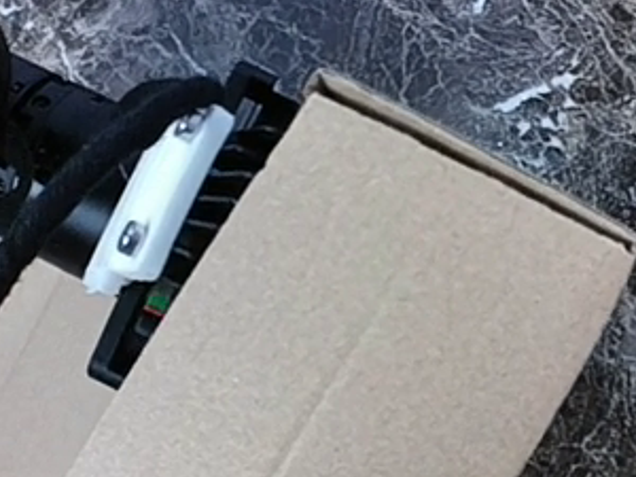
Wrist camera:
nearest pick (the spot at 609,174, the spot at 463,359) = spot at 463,359
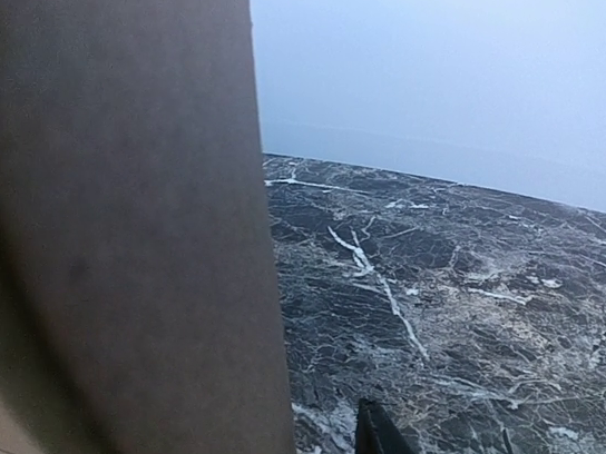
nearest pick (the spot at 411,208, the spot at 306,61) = spot at 411,208
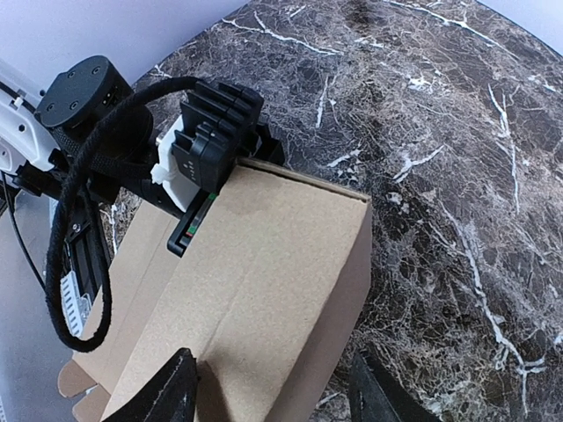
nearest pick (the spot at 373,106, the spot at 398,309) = spot at 398,309
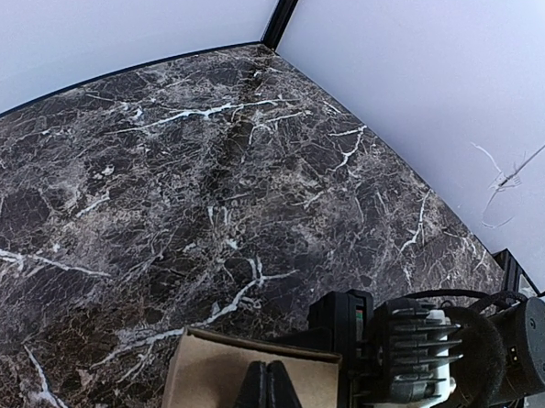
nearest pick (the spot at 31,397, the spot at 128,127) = spot at 31,397
